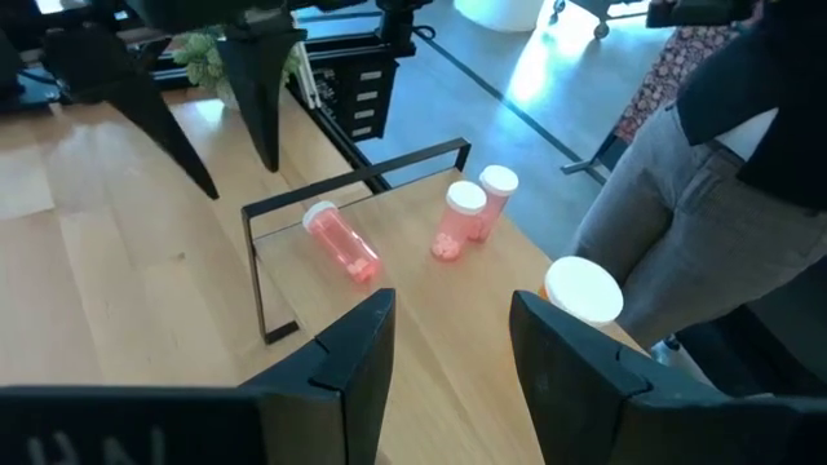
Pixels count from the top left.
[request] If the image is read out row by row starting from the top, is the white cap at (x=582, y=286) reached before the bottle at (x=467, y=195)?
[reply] no
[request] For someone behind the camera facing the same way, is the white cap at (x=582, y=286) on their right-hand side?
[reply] yes
